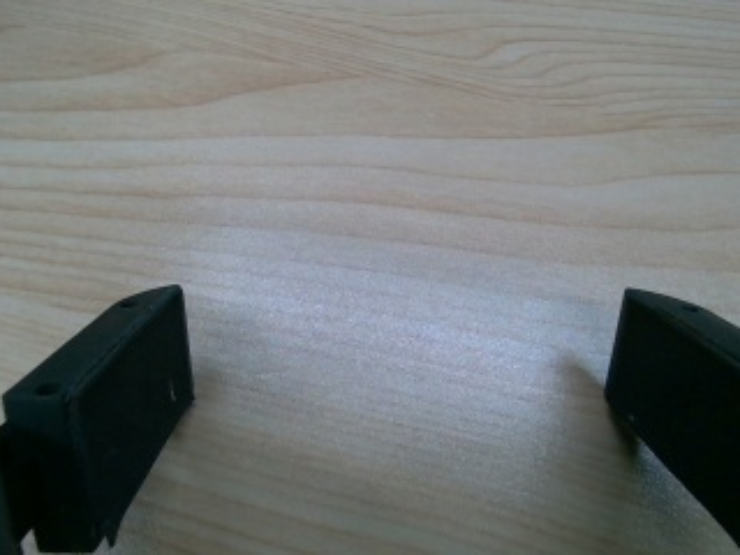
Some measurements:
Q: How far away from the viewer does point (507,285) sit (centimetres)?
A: 11.1cm
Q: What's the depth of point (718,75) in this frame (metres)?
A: 0.146m
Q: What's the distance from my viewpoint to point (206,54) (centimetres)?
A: 14.6cm
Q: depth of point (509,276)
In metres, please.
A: 0.112m
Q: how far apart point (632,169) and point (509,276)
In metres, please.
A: 0.047m
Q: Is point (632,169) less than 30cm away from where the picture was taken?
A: yes
